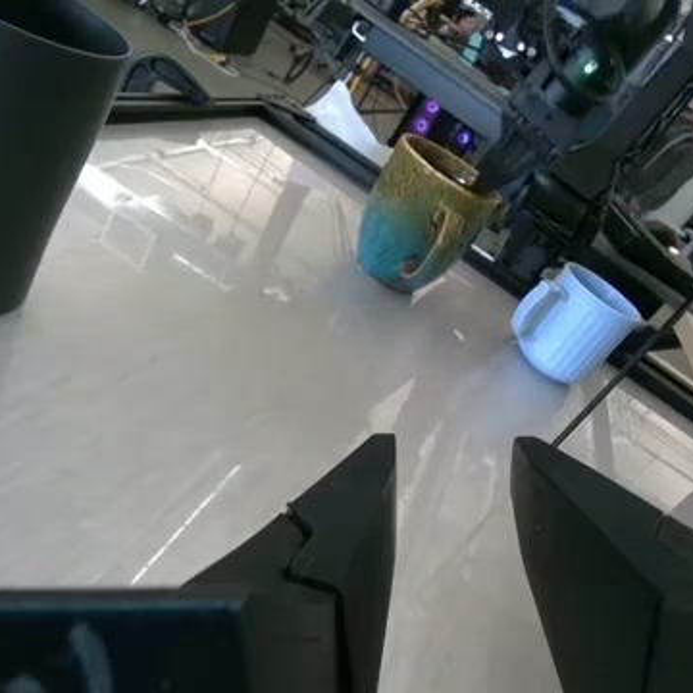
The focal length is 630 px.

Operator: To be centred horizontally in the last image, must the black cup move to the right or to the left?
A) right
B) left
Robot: A
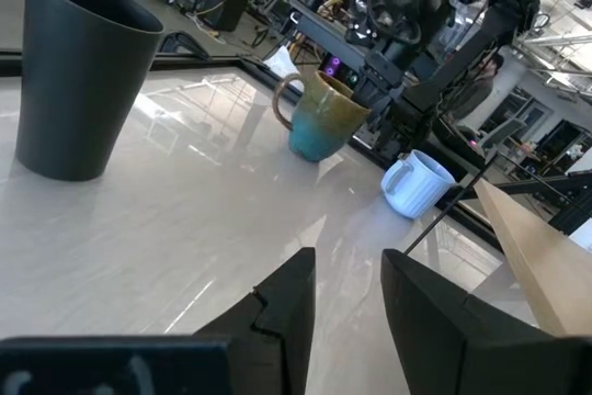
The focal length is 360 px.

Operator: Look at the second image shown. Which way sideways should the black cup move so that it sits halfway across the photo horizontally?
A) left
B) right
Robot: B
